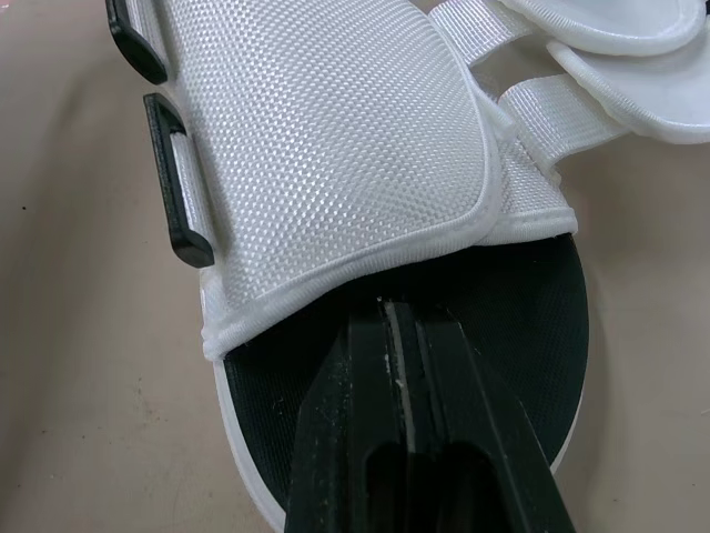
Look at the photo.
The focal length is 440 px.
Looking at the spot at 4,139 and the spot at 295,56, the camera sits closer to the spot at 295,56.
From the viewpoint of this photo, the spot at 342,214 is 82 mm away.
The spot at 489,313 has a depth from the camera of 108 mm.
